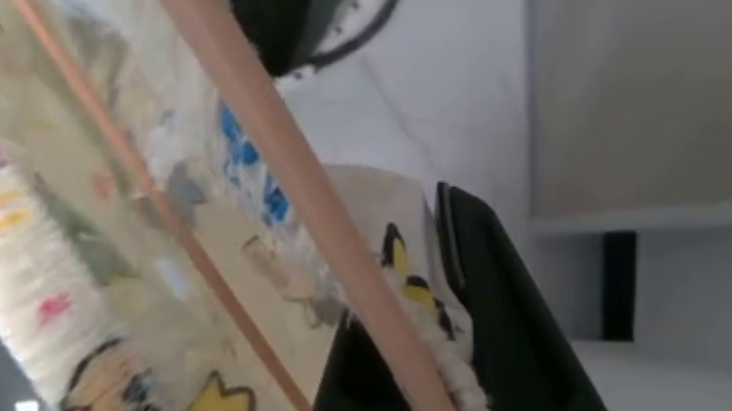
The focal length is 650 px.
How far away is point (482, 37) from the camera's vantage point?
1.314 metres

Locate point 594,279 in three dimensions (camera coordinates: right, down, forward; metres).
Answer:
(0.494, 0.161, 1.386)

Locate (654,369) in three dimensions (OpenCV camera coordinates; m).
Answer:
(0.466, 0.266, 1.025)

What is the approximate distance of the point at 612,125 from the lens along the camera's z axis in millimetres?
1176

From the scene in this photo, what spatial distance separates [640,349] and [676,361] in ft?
0.383

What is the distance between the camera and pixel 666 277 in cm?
123.8

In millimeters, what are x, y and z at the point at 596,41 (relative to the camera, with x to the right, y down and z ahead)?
(434, -309, 1218)

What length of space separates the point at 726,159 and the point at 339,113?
0.641 meters

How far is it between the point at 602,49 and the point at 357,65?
1.503ft

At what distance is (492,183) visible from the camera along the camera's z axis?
1.295 m

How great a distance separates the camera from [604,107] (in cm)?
119.5

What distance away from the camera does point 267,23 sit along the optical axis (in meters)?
1.096

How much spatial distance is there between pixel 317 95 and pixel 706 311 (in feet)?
2.623

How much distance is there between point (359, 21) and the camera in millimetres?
698

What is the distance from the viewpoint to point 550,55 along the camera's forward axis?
4.300ft

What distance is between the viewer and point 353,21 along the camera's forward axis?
2.304 ft
